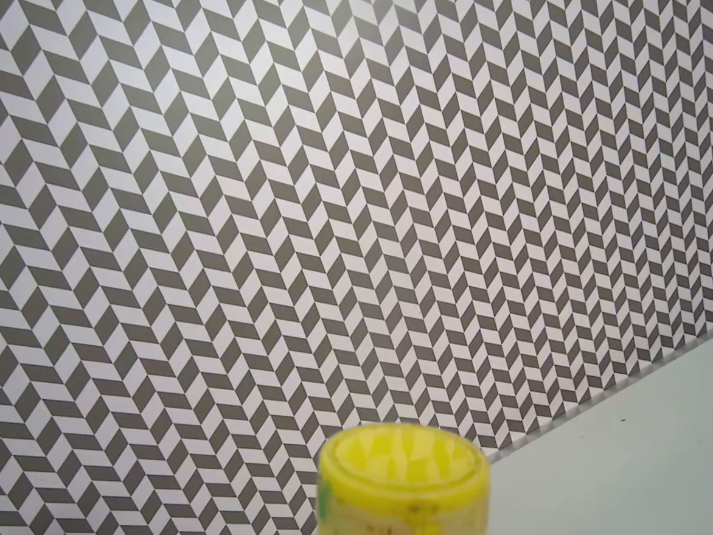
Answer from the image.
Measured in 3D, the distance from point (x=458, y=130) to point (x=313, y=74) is 17.8 cm.
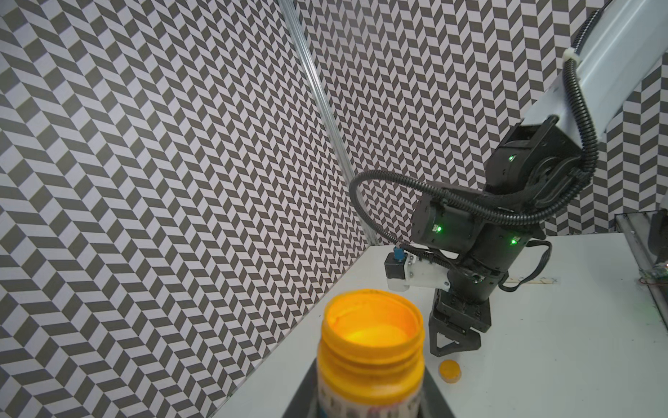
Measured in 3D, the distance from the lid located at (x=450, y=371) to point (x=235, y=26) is 85.5 cm.
